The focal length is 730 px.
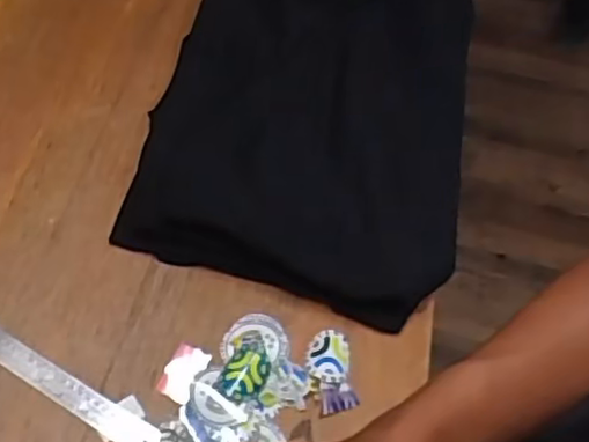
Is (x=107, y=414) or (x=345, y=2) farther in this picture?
(x=345, y=2)

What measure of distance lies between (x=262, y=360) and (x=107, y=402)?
0.156m

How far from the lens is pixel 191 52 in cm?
93.2

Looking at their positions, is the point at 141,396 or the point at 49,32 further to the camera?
the point at 49,32

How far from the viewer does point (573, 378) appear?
429mm

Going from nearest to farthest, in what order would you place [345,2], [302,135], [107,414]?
[107,414]
[302,135]
[345,2]

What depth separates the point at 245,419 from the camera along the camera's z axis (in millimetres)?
711

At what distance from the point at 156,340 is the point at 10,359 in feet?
0.480

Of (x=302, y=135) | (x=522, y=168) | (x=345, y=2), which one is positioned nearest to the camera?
(x=302, y=135)

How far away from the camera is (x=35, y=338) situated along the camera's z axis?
2.367 ft

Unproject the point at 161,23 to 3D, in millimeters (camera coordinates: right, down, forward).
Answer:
(-182, -270, 975)

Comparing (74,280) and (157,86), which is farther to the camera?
(157,86)

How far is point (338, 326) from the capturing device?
2.562 ft

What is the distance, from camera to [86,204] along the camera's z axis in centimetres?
79.3

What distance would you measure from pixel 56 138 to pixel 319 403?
1.362 feet

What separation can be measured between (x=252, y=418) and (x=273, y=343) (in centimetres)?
7.7

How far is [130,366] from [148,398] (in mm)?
37

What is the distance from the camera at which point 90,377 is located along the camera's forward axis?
2.332 feet

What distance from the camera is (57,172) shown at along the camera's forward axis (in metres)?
0.815

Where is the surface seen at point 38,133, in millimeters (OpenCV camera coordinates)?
(-301, -102, 827)

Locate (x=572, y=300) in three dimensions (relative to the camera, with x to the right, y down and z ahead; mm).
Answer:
(154, 44, 453)

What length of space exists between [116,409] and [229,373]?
114 mm

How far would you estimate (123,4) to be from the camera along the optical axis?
3.208 ft
